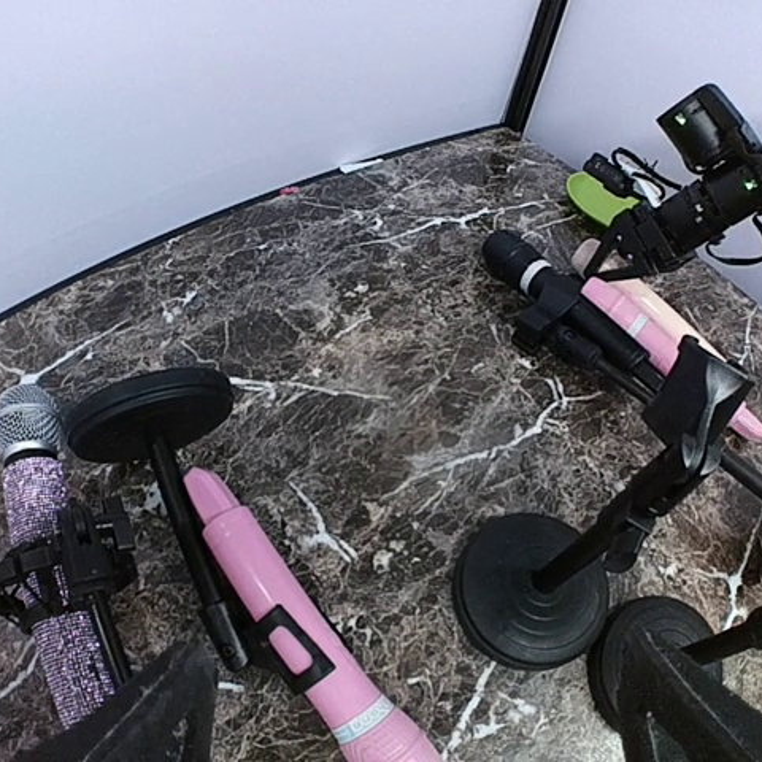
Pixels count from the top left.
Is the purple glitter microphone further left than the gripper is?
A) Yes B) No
A
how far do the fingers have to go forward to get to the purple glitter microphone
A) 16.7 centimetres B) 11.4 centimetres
A
